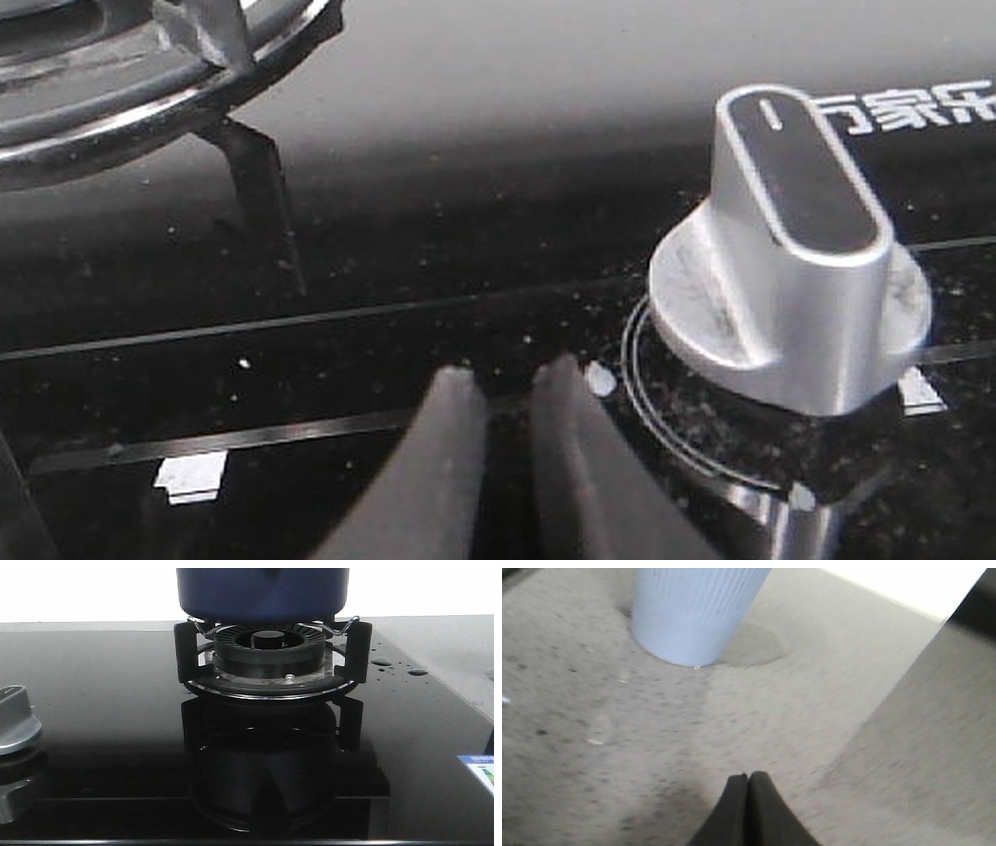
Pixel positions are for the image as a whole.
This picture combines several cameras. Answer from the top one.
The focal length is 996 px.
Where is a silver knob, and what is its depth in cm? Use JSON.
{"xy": [795, 267], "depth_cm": 13.2}
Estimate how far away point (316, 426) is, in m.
0.165
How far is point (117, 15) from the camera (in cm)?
27.1
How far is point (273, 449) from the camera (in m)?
0.162
